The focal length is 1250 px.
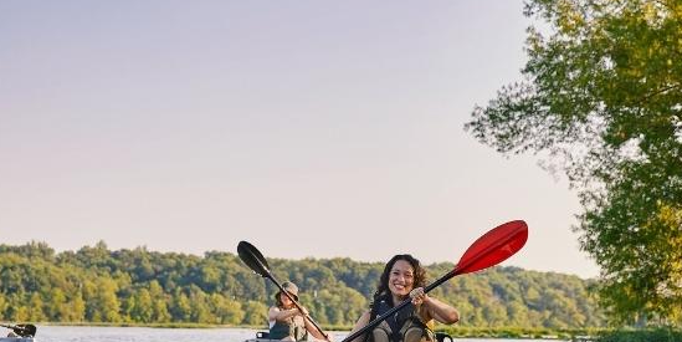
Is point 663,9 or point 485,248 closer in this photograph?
point 485,248

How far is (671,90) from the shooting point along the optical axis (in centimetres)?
2040

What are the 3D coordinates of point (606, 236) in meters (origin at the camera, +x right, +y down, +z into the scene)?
(4.68, 1.16, 22.33)

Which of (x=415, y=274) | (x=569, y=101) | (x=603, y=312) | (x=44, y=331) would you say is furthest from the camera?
(x=44, y=331)

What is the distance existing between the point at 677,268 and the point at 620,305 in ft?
9.49

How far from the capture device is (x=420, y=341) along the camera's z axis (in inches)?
523

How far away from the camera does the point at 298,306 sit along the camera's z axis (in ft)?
63.5

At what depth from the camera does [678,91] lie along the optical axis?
20.2m

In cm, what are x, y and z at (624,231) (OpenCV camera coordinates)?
(496, 107, 2222)

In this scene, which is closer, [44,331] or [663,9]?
[663,9]

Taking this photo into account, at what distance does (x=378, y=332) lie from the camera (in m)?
13.3

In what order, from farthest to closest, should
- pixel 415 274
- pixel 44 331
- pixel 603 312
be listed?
1. pixel 44 331
2. pixel 603 312
3. pixel 415 274

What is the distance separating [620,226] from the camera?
72.9 ft

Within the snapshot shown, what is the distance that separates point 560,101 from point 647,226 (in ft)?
9.68

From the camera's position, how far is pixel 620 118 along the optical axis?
2076 cm

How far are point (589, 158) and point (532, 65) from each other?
2.22 metres

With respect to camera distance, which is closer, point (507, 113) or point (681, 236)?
point (681, 236)

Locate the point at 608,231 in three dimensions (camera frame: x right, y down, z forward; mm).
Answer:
(4712, 1076, 22363)

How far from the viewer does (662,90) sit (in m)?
20.5

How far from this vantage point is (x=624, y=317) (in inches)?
992

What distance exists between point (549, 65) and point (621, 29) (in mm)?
3771

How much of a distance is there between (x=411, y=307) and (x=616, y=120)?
892 centimetres

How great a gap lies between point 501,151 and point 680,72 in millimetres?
6546
